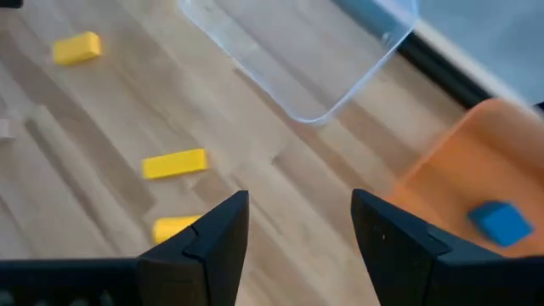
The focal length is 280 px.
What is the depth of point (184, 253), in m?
0.061
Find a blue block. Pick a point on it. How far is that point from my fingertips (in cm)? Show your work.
Where the fingertips would meet: pixel (303, 201), depth: about 10.9 cm
Blue block: pixel (501, 222), depth: about 24.4 cm
Forward = object depth - fingertip depth = 24.4 - 10.9 = 13.5 cm
Right of the fingertips: about 19.0 cm
Down from the fingertips: about 4.3 cm
Total distance = sqrt(forward^2 + right^2 + down^2) = sqrt(13.5^2 + 19.0^2 + 4.3^2) = 23.7 cm
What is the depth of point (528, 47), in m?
0.278
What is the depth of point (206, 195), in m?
0.331
